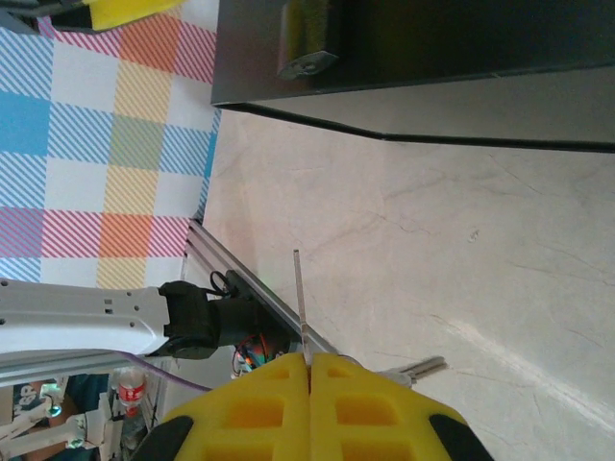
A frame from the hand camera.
> how far away is the surface at (469, 55) from the camera in this shot
Report lengths in centimeters. Round it. Return JSON.
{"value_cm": 10}
> Please estimate how far the surface at (342, 212) lies from the surface at (469, 55). Report lengths in centimeters. Round it. Return JSON.
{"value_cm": 30}
> What's the as-the-crow-flies distance from the surface at (574, 213) to the surface at (220, 205)? Report lengths in centimeters. Round it. Return JSON.
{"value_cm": 52}
> So how far is the surface at (527, 215) from the surface at (435, 334)? Report lengths in centimeters. Round it. Return JSON.
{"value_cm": 12}
> Depth estimate for the surface at (435, 334), please. Report lengths in centimeters. Round it. Return JSON.
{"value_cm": 30}
> what is distance of the surface at (527, 215) to the camera
Report lengths in centimeters. Round it. Return JSON.
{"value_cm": 25}
> Find the distance between the surface at (220, 205) and the camera. Report lengths in centimeters. Round it. Return JSON.
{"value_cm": 65}
